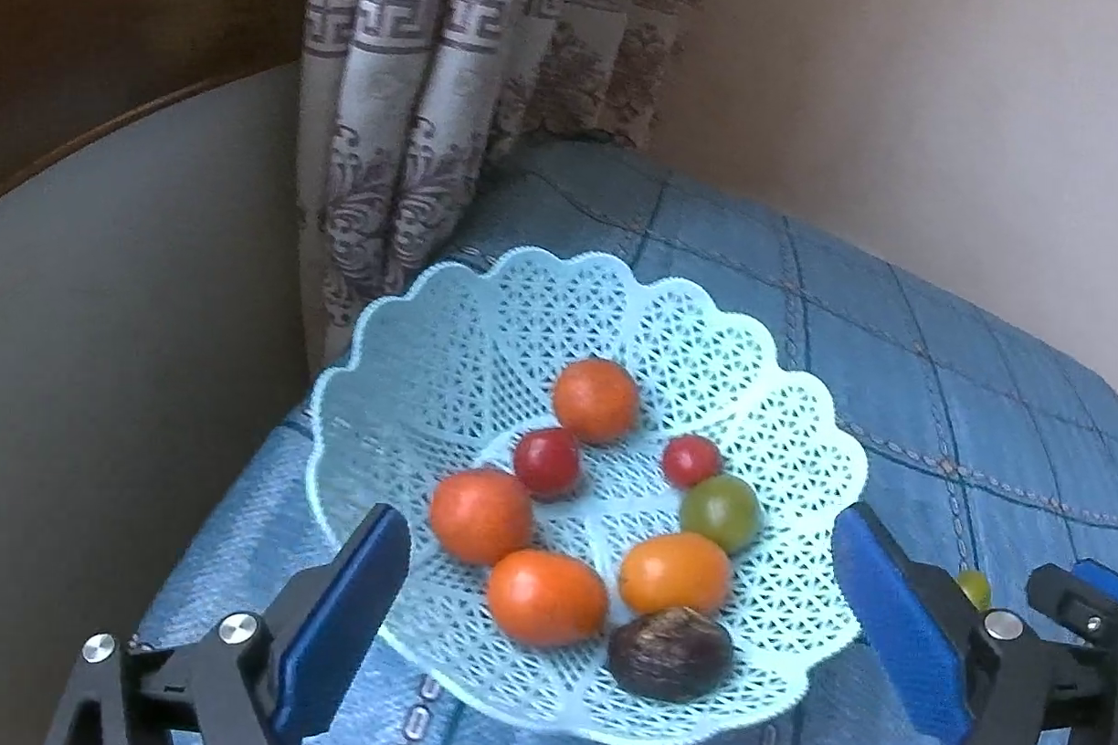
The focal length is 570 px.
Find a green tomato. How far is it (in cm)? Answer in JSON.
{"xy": [721, 507], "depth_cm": 21.9}
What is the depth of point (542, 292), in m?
0.268
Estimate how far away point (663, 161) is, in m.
1.144
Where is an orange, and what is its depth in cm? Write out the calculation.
Pixel: (482, 507)
Opposite edges: (429, 516), (532, 516)
Size in the image = 532 - 429 = 103 px
Real size: about 3.6 cm
Distance from the camera = focal length * real size / size in the image = 570 * 3.6 / 103 = 19.9 cm
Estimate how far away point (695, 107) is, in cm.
107.2
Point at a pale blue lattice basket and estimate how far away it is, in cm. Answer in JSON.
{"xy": [451, 366], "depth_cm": 24.1}
